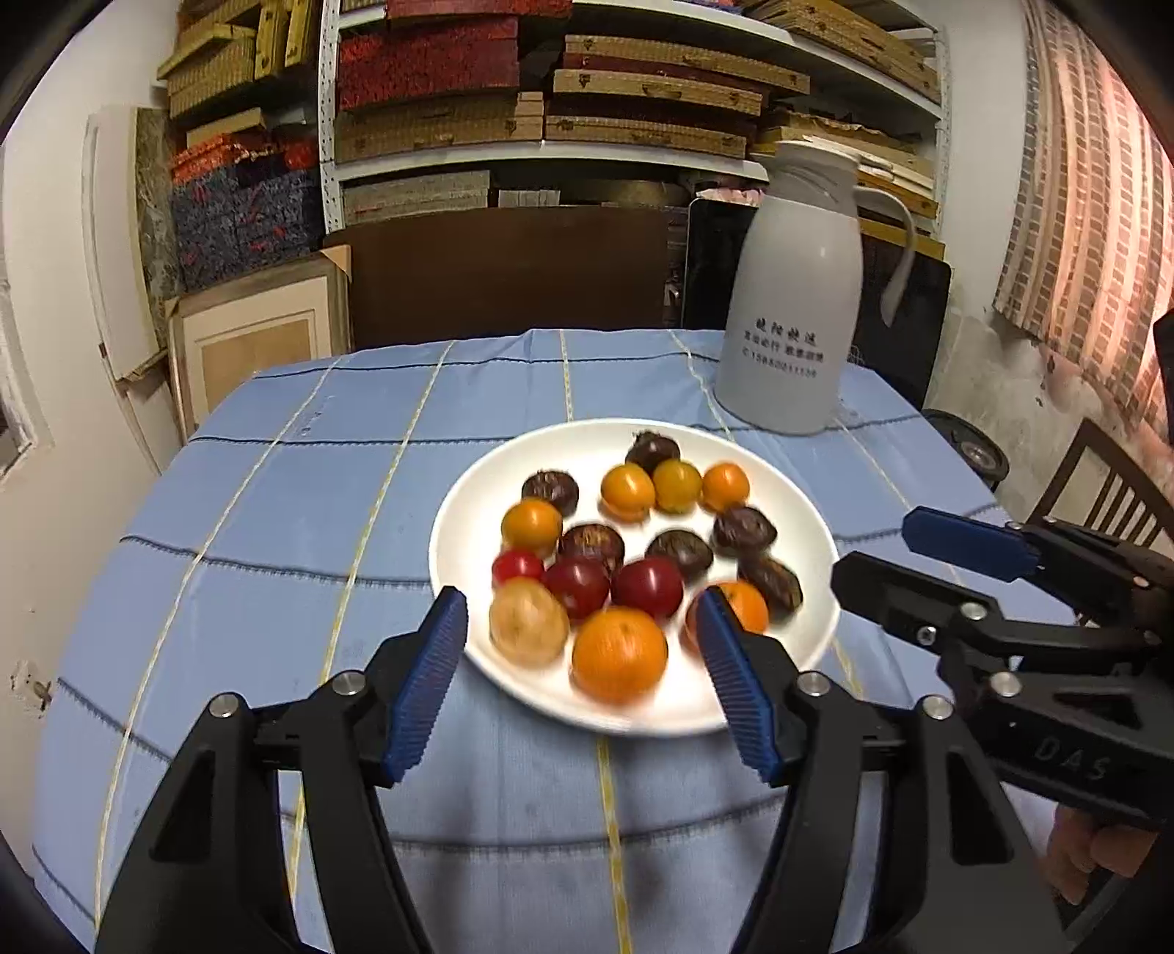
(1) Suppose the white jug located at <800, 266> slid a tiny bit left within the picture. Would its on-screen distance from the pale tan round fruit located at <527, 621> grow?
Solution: No.
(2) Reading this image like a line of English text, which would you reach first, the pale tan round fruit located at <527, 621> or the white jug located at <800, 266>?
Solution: The pale tan round fruit.
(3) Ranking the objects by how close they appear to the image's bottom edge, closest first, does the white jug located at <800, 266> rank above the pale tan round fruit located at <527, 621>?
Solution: No.
